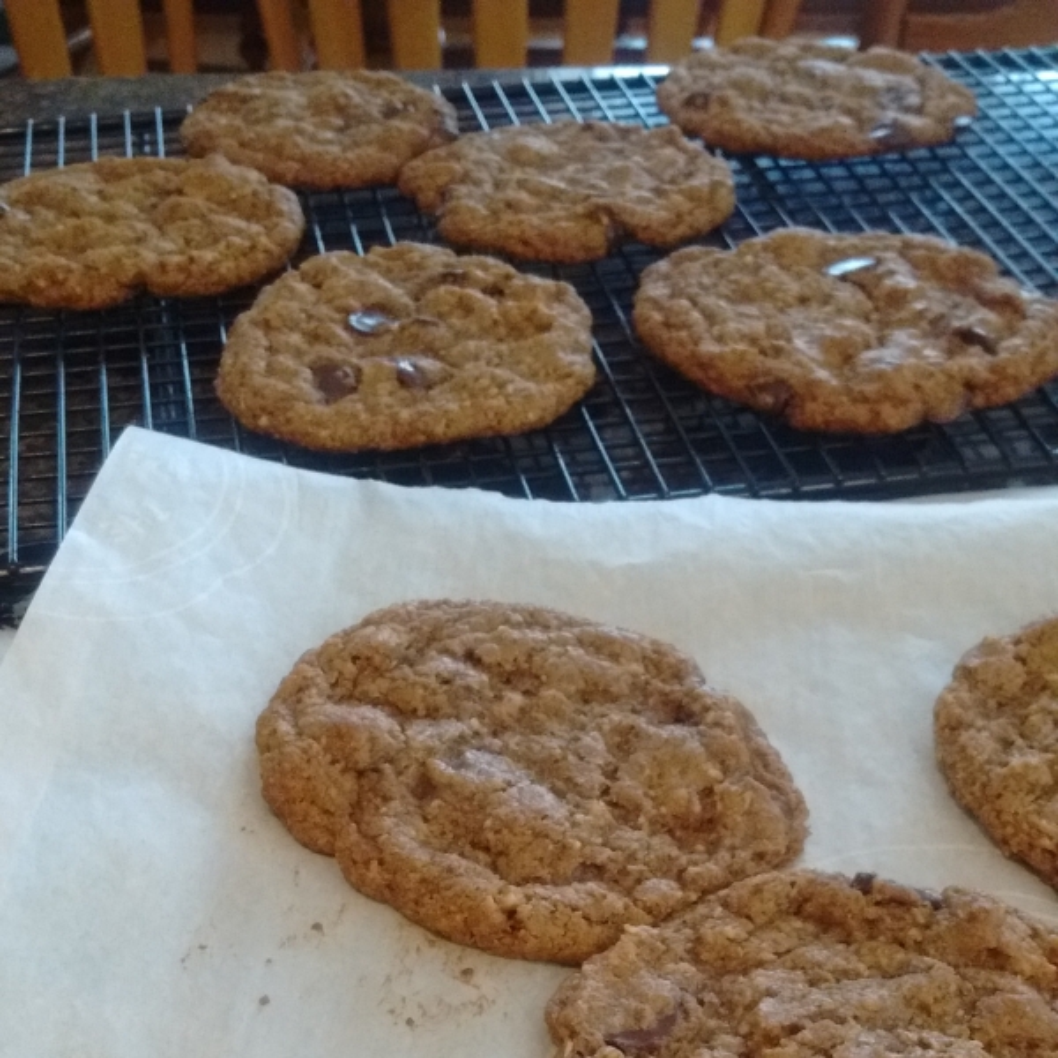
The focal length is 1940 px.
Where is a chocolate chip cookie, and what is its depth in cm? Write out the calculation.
Pixel: (522, 776)
Endpoints: (258, 729), (803, 824)
Apparent size = √((803 - 258)² + (824 - 729)²) = 553 px
Actual size ≈ 9.0 cm
Distance = focal length · actual size / apparent size = 1940 · 9.0 / 553 = 31.6 cm
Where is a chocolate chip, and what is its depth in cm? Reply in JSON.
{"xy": [642, 1035], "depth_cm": 28.0}
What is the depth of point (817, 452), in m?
0.39
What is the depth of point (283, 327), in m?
0.41
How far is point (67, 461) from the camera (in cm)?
38.3
